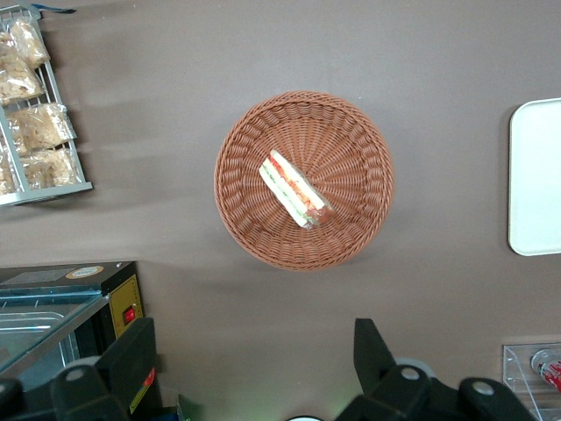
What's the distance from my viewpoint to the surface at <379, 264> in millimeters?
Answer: 627 millimetres
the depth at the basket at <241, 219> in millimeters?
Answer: 599 millimetres
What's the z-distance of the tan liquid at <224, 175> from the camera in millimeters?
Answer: no tan liquid in view
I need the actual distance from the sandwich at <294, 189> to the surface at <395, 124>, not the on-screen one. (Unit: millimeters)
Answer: 219 millimetres
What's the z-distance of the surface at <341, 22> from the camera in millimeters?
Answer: 551 millimetres
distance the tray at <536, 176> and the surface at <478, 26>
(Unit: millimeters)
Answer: 269 millimetres
